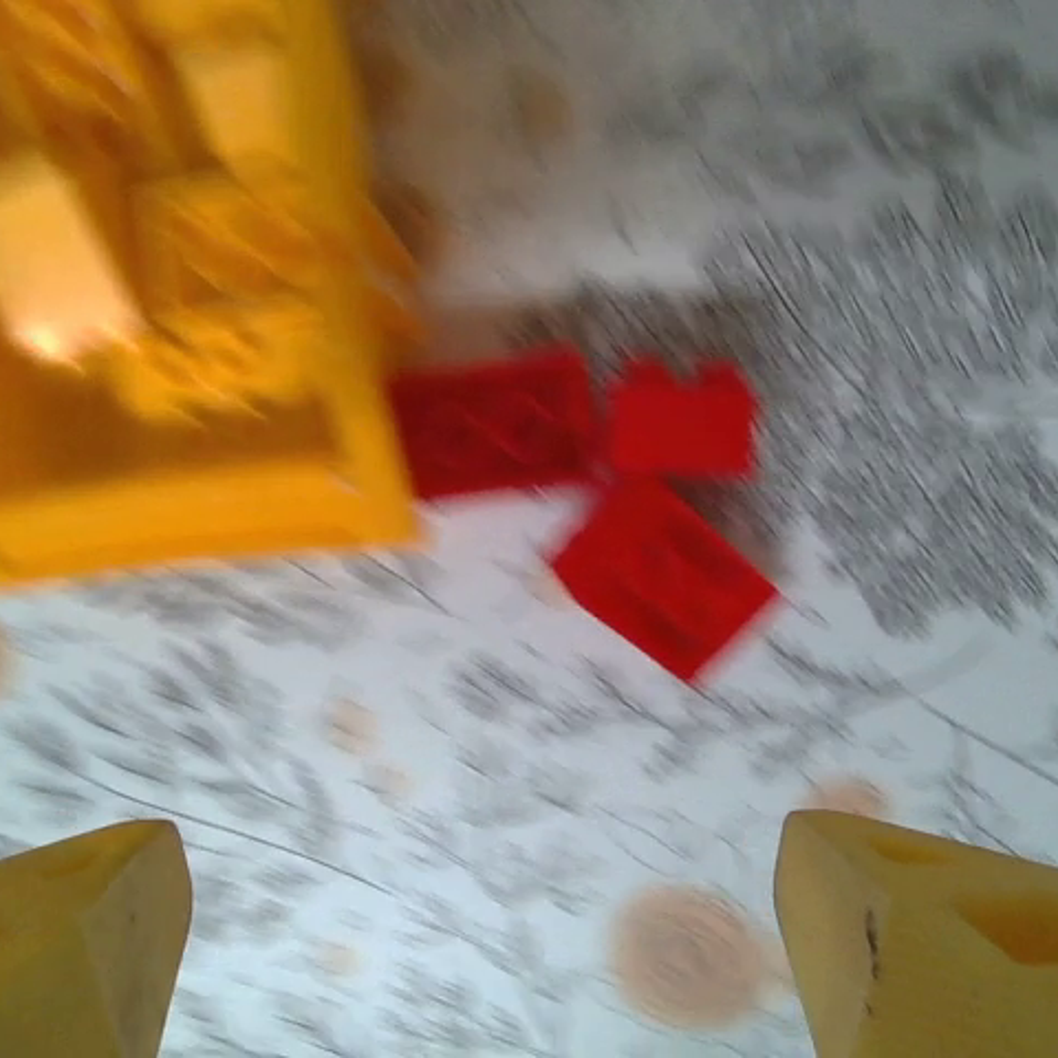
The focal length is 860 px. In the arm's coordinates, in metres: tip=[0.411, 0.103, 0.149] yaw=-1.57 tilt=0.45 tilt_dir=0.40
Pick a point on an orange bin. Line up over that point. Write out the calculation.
Orange bin: at (91, 441)
Where the gripper would land: (569, 651)
Offset right in the picture ≈ -0.128 m
Offset up in the picture ≈ 0.057 m
Picture right, in the arm's axes = (cos(yaw), sin(yaw)) = (cos(-1.57), sin(-1.57)) = (0.001, -1.000)
Picture up, in the arm's axes = (-sin(yaw), cos(yaw)) = (1.000, 0.001)
Move = offset right × picture right + offset up × picture up = -0.128 × (0.001, -1.000) + 0.057 × (1.000, 0.001) = (0.057, 0.128) m
Goal = tip + move = (0.411, 0.103) + (0.057, 0.128) = (0.468, 0.231) m
Distance to move = √(0.057² + 0.128²) = 0.140 m
Already lined up (within 0.02 m)? 0.140 ≥ 0.02, so no
